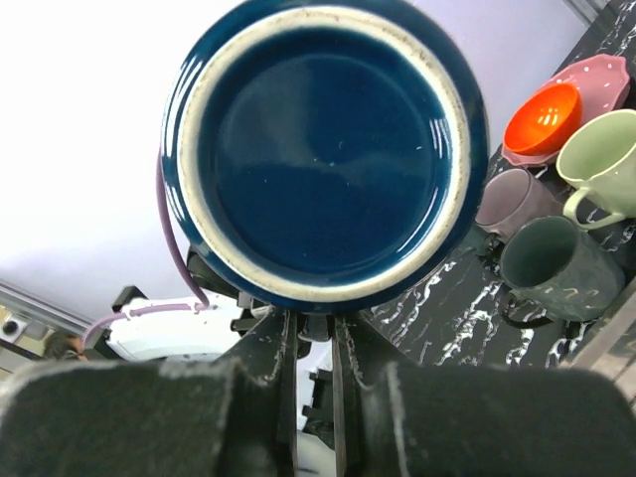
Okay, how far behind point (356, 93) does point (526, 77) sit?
62.9 centimetres
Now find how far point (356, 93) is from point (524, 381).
8.0 centimetres
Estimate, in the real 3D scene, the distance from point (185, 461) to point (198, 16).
72.6 centimetres
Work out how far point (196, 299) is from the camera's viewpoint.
42.4 centimetres
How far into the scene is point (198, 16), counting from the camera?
61.9 centimetres
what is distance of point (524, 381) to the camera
3.2 centimetres
